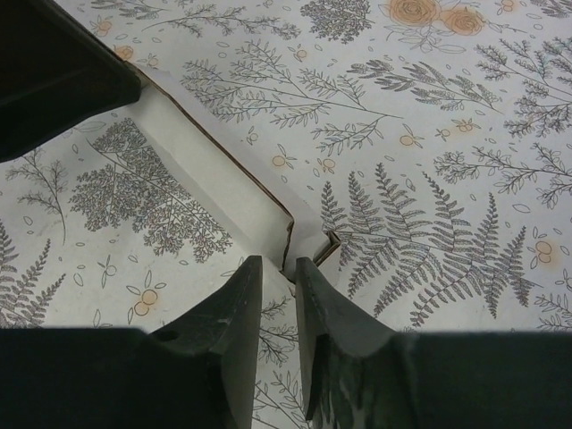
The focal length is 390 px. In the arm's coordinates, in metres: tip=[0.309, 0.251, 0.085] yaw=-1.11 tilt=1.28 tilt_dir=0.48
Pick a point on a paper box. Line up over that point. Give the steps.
Paper box: pixel (233, 183)
Spot straight below the gripper: (279, 268)
Offset right in the image ≈ -0.018 m
Offset up in the image ≈ 0.036 m
Image right, in the arm's axes = (cos(yaw), sin(yaw)) = (cos(-1.11), sin(-1.11)) = (0.445, -0.896)
Image up, in the arm's axes = (-sin(yaw), cos(yaw)) = (0.896, 0.445)
Move = offset right · image right + offset up · image up = -0.018 · (0.445, -0.896) + 0.036 · (0.896, 0.445) = (0.024, 0.032) m
Target = tip + move = (0.309, 0.251) + (0.024, 0.032) = (0.333, 0.283) m
Distance to move = √(0.024² + 0.032²) = 0.040 m
Lined up before the move (within 0.02 m)? 0.040 ≥ 0.02, so no
